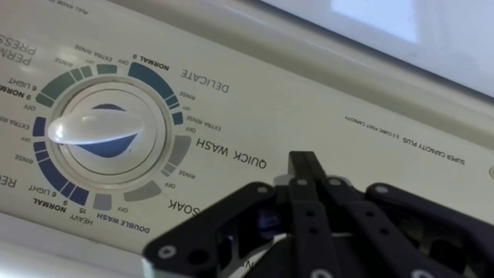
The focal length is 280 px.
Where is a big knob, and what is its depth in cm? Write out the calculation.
Location: (110, 131)
Opposite edges: (95, 109), (97, 143)
Span in the image = √((97 − 95)² + (143 − 109)²) = 34 px
True span ≈ 1.8 cm
Depth = focal length × true span / span in the image = 280 × 1.8 / 34 = 14.8 cm
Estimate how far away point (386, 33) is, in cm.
19.2
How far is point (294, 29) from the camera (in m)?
0.204
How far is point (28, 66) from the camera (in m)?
0.171
